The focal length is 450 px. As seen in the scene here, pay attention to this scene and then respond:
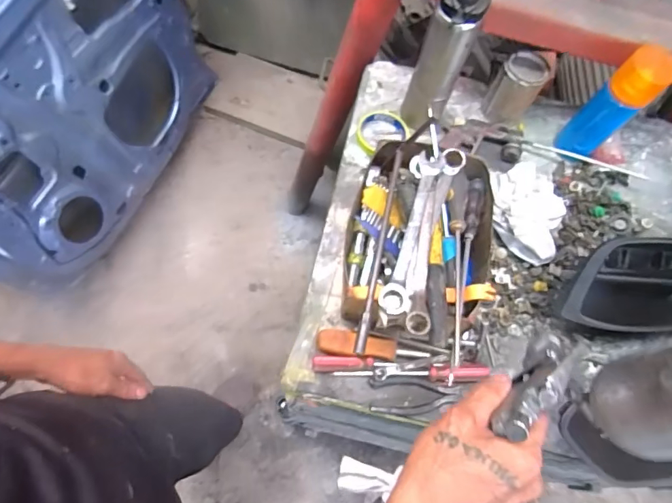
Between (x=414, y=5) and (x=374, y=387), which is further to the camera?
(x=414, y=5)

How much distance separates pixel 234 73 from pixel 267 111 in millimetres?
213

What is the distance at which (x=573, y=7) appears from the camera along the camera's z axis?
2.140 ft

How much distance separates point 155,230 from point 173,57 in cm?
54.4

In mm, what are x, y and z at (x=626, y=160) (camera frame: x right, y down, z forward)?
(493, -154, 763)

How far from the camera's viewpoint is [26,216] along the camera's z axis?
43.24 inches

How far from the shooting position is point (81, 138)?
46.19 inches

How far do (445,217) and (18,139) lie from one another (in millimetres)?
1028

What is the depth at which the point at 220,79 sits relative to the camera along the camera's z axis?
1671 millimetres

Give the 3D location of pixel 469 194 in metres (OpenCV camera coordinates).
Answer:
(0.187, -0.080, 0.627)

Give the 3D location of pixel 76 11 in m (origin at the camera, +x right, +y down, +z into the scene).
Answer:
(-0.632, -0.584, 1.092)

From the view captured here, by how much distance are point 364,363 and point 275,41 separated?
4.454 feet

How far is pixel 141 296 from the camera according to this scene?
1.380 m

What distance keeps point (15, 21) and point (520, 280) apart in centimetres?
118.6

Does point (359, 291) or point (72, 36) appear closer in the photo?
point (359, 291)

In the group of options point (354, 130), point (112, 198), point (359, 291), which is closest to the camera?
point (359, 291)

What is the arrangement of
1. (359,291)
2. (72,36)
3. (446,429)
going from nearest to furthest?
(446,429) → (359,291) → (72,36)

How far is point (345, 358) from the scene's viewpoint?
606 millimetres

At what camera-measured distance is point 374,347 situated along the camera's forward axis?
610 millimetres

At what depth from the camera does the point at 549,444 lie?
598 mm

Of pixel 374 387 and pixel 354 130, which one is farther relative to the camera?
pixel 354 130

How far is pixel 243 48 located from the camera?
1.643 metres

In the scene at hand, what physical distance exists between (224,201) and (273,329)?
0.480 m
